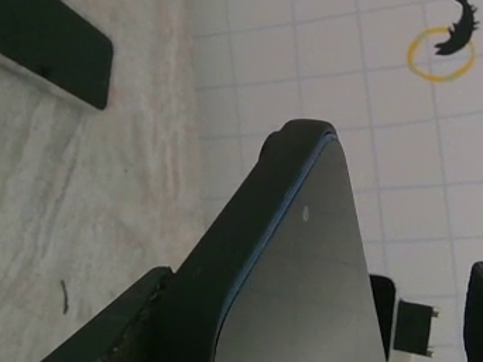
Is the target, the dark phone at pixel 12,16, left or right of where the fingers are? left
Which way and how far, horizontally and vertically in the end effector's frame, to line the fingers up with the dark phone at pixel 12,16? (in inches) 8.3 to the left, then 1.8 down
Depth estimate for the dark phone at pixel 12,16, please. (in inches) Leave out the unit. 14.7
